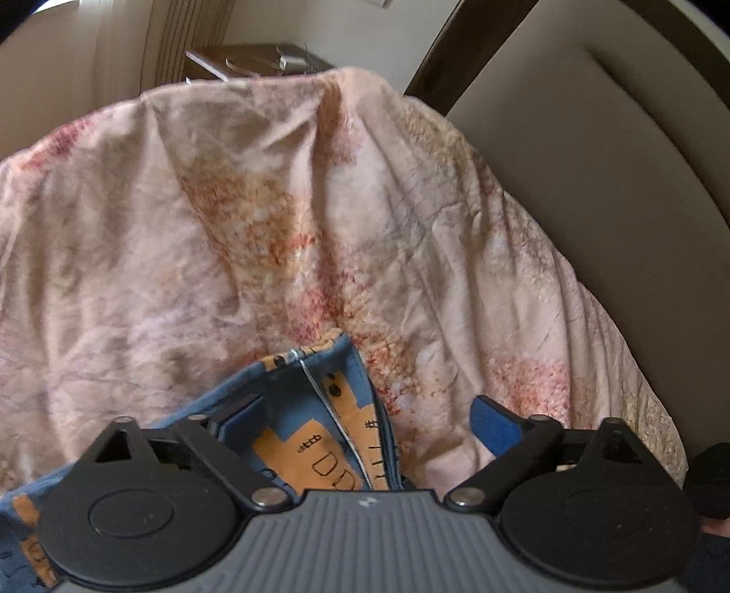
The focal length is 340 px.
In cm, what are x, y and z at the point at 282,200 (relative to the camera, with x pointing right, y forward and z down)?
(-7.7, 28.0, -9.9)

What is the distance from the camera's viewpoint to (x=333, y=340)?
21.1 cm

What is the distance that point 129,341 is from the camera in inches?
6.68

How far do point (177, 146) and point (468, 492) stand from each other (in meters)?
0.304

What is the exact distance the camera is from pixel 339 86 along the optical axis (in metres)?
0.418

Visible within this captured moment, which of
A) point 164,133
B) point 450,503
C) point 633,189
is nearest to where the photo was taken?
point 450,503

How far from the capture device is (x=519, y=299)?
37.7cm

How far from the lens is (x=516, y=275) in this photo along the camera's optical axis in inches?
15.75

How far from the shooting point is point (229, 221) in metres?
0.245

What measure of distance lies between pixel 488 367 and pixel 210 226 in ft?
0.903

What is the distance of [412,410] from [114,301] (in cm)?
22.2

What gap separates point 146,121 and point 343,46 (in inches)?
35.80

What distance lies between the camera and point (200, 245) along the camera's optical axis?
0.686ft

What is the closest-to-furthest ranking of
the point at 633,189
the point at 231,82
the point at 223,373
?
the point at 223,373 → the point at 231,82 → the point at 633,189

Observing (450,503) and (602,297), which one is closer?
(450,503)

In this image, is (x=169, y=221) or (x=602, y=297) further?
(x=602, y=297)

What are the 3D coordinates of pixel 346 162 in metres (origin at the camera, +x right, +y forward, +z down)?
(-0.024, 0.340, -0.162)

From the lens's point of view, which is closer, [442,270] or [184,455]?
[184,455]

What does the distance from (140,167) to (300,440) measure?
241 mm

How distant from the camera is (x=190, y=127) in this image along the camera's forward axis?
0.240m

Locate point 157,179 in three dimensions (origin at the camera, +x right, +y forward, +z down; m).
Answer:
(-0.165, 0.212, -0.104)

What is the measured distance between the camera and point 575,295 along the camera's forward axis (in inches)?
16.37

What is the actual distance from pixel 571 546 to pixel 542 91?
622 millimetres
